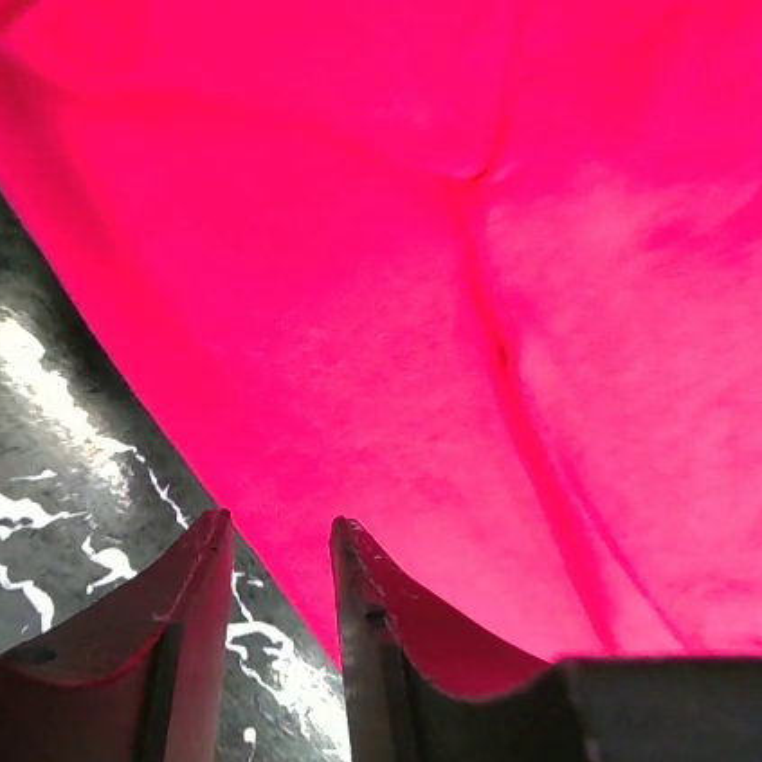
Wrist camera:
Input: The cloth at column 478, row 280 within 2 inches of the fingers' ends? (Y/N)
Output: N
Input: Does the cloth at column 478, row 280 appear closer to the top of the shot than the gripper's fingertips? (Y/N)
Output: Y
